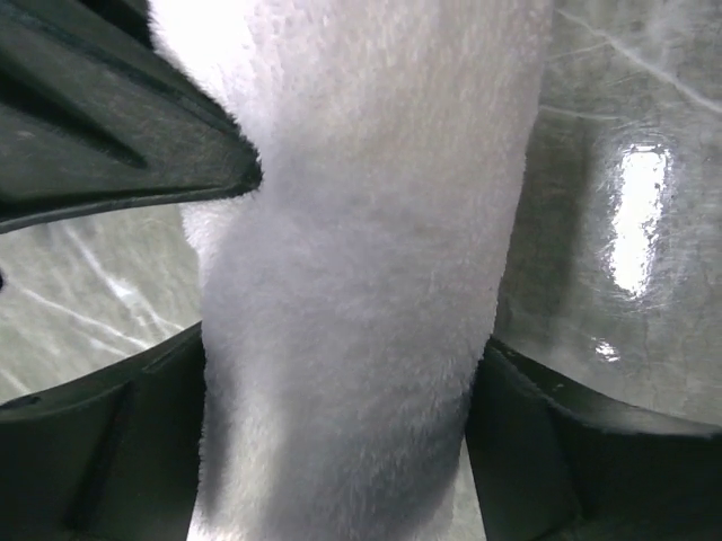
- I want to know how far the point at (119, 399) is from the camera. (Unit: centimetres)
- 8.0 centimetres
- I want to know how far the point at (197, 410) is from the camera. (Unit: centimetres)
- 11.8 centimetres
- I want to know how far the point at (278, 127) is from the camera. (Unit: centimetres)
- 9.8 centimetres
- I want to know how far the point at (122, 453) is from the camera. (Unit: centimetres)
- 8.1 centimetres
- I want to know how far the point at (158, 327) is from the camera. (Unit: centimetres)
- 21.6 centimetres
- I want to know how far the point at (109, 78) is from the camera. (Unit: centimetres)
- 9.6 centimetres
